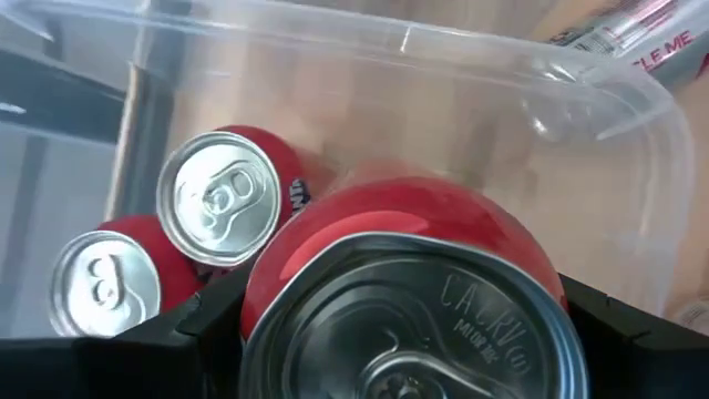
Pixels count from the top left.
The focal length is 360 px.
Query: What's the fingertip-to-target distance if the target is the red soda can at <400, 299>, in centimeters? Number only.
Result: 4.4
